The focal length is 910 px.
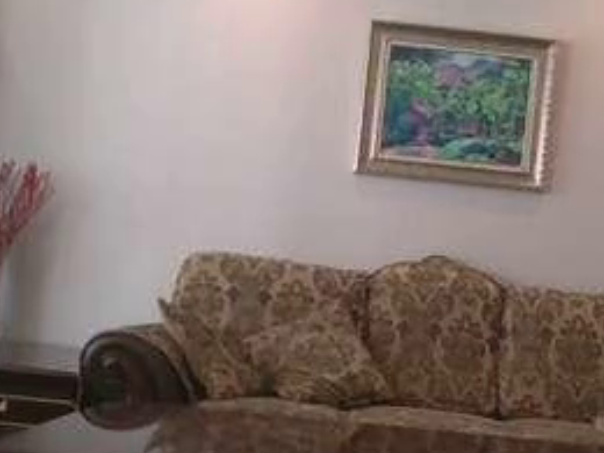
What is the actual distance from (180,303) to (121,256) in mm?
513

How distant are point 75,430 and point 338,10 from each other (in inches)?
94.75

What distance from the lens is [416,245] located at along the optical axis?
150.54 inches

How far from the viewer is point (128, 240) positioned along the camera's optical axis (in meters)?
3.965

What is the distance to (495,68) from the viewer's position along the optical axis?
12.533 ft

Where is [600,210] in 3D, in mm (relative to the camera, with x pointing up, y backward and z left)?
(72, -3741, -1259)

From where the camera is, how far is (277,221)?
389.8 cm

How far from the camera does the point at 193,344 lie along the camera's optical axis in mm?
3120

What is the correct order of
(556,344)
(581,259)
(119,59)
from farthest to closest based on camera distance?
(119,59)
(581,259)
(556,344)

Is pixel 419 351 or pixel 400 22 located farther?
pixel 400 22

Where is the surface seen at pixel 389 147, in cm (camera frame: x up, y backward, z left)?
(33.1, -385.8, -37.3)

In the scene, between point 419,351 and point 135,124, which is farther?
point 135,124

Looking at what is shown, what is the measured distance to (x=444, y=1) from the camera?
3.883 metres

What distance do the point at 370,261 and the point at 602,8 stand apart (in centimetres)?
146.0

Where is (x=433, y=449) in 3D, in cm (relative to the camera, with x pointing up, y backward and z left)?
(-54.8, -219.0, -32.2)

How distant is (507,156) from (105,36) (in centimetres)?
177.1

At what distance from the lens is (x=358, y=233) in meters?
3.855

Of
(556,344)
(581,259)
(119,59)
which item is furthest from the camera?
(119,59)

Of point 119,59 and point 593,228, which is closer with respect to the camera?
point 593,228

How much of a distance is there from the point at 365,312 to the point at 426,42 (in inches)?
46.73

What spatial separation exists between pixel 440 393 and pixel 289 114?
4.416 ft

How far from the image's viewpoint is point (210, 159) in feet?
12.953

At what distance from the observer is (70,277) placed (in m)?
3.982
